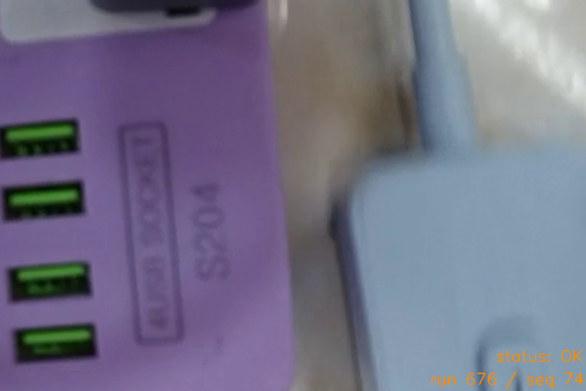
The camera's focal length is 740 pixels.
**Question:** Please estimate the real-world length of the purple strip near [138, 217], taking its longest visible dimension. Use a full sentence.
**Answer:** The real-world length of the purple strip near [138, 217] comes to approximately 3.2 cm.

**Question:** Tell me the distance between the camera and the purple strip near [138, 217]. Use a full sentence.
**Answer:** Along the camera's viewing axis, the purple strip near [138, 217] is 10.8 cm out.

